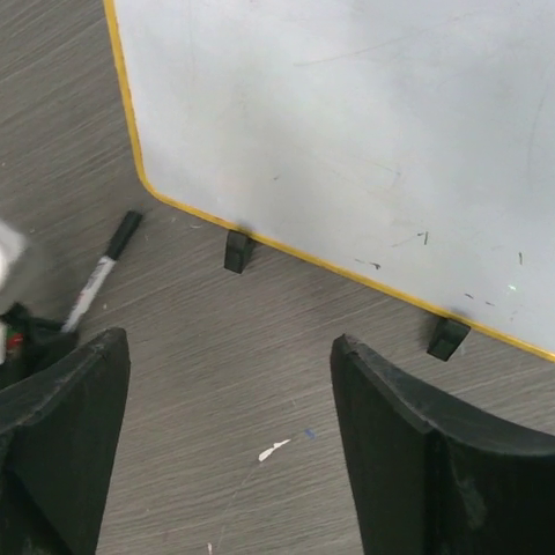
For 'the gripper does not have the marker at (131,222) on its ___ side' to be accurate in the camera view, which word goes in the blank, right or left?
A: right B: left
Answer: A: right
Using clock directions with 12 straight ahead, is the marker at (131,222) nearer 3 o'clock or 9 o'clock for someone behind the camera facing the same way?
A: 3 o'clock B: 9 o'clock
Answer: B: 9 o'clock
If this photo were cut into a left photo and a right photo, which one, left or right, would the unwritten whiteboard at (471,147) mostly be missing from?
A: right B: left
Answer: B: left
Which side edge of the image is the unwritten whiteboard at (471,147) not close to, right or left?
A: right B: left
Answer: B: left
